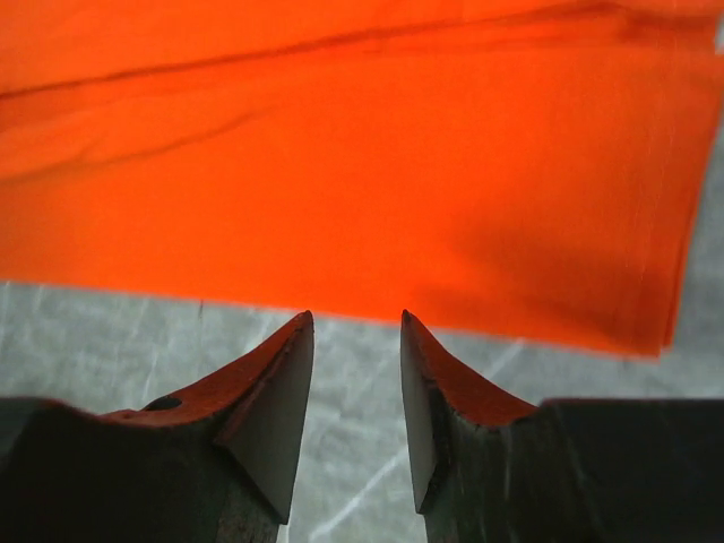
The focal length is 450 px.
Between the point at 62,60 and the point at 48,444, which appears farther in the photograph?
the point at 62,60

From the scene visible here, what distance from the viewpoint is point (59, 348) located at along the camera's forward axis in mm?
324

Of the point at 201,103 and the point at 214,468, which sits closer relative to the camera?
the point at 214,468

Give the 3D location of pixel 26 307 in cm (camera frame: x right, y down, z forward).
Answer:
(-25.2, 2.8, 32.2)

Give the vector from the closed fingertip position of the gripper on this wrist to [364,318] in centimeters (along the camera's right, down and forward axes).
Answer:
(0.2, 0.7, 7.7)

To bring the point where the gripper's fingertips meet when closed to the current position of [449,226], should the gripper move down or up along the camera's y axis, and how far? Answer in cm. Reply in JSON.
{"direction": "up", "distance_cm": 3.7}

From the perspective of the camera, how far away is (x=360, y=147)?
195 millimetres

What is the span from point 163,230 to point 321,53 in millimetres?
133

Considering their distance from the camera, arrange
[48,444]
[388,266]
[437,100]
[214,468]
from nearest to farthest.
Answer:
[48,444] < [214,468] < [437,100] < [388,266]

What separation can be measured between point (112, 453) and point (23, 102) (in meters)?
0.292

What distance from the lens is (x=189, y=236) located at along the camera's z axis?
0.243 meters

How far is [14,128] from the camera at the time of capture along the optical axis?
25.8 cm

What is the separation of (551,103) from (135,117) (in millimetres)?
200

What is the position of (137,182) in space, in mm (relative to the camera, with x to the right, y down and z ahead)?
(-129, -48, 243)

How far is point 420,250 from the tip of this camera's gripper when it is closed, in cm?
6.6

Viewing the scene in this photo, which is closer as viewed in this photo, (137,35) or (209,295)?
(137,35)

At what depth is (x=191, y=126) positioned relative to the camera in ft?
0.719

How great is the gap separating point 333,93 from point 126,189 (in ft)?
0.449

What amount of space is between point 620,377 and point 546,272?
58mm

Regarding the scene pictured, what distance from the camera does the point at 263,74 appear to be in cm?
20.0

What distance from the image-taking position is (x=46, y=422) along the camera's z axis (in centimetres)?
3.5

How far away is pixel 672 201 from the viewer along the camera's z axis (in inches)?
6.46

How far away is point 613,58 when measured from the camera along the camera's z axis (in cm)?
15.6

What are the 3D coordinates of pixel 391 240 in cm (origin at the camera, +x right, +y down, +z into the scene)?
(1.0, -1.3, 20.6)

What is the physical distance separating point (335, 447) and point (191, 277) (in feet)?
0.423

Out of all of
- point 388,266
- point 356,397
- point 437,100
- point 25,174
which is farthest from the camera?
point 25,174

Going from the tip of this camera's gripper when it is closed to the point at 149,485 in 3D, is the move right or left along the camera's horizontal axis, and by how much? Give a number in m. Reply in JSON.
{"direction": "left", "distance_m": 0.020}
